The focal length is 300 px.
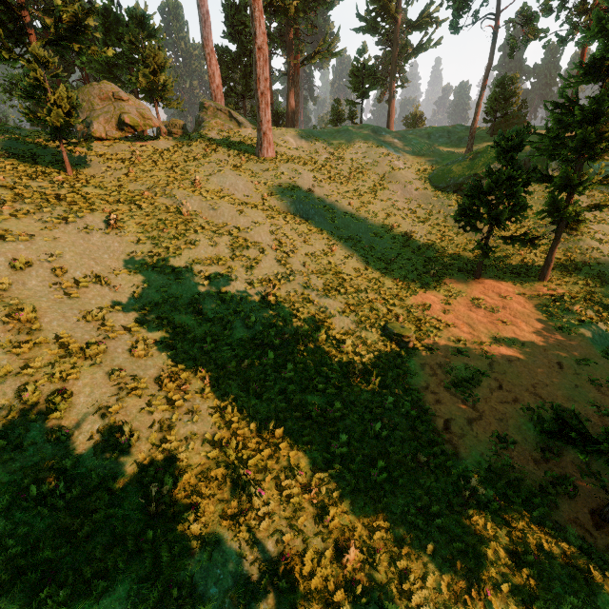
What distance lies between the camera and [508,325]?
52.4 ft

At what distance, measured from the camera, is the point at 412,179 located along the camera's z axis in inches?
1160

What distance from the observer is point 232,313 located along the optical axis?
43.3ft

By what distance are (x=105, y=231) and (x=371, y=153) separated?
1091 inches

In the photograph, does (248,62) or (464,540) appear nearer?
(464,540)

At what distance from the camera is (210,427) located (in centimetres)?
912

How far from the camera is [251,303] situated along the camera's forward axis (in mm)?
14219

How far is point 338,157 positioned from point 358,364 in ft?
86.7

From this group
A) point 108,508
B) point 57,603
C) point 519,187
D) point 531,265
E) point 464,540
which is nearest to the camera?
point 57,603

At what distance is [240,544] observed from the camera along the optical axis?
254 inches

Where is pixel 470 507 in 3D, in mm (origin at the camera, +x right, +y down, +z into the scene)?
(4473, 5473, 8203)

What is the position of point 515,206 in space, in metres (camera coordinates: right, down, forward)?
(12.63, -5.85, 18.25)

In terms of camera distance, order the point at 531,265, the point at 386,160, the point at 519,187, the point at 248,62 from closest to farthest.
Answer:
the point at 519,187 → the point at 531,265 → the point at 386,160 → the point at 248,62

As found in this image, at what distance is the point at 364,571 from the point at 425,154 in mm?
38764

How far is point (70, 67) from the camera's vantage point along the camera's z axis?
4562 cm

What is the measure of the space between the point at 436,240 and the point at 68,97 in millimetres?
25287

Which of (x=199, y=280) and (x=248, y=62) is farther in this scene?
(x=248, y=62)

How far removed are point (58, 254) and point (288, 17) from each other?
152 feet

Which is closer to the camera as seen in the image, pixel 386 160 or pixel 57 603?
pixel 57 603

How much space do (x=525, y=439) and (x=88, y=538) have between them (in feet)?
42.0

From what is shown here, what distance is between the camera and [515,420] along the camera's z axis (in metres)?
11.2

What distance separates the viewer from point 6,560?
5.35 meters

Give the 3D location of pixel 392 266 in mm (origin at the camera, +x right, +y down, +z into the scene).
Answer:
(6134, -2619, 21219)
